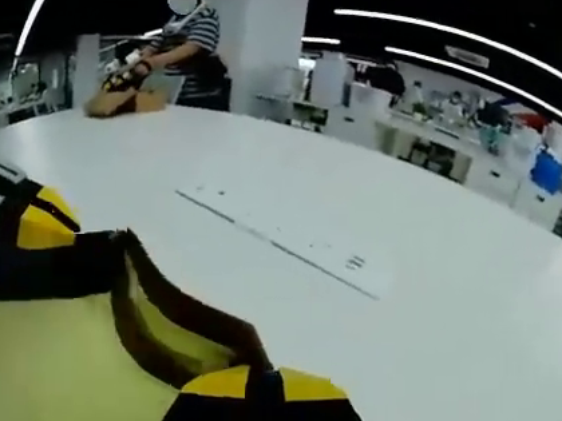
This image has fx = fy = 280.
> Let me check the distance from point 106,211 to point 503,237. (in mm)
~658mm
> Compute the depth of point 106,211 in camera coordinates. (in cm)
~30.1cm
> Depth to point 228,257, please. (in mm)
~261mm
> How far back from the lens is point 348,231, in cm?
~33.9cm
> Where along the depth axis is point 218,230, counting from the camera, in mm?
~301mm
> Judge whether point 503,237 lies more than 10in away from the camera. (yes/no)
yes
